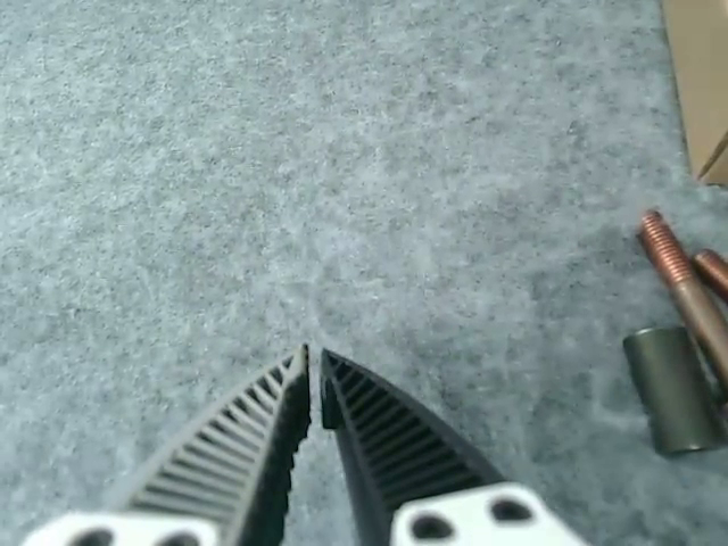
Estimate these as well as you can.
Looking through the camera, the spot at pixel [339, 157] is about 7.9 in away.
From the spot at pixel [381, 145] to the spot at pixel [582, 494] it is 5.4 in.
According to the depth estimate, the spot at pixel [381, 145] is 7.8 in from the camera.
